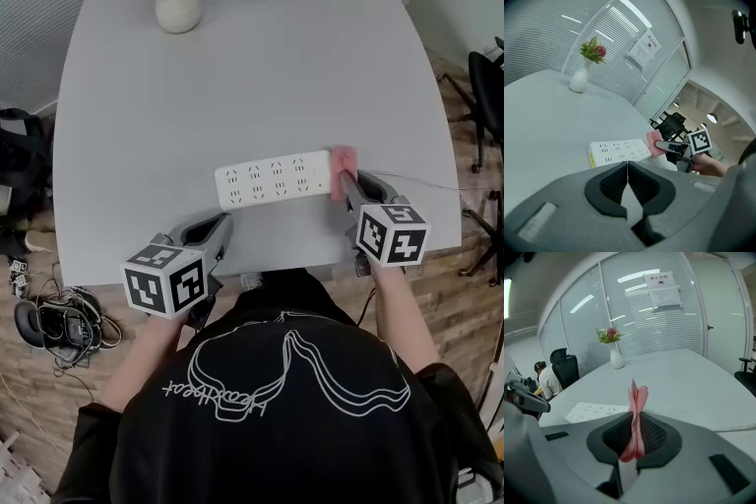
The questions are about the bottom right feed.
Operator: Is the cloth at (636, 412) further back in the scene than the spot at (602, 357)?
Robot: No.
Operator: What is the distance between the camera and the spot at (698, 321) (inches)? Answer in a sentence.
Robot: Along the camera's viewing axis, the spot at (698, 321) is 19.9 inches out.
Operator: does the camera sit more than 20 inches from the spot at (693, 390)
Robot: No.
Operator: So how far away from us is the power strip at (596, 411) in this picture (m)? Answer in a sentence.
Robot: The power strip at (596, 411) sits 0.189 metres from the camera.
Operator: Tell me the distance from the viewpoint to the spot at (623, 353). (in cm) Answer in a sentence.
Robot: The z-distance from the camera to the spot at (623, 353) is 99.1 centimetres.
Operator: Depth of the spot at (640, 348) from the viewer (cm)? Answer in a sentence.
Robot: Measured from the camera, the spot at (640, 348) is 88.5 centimetres away.
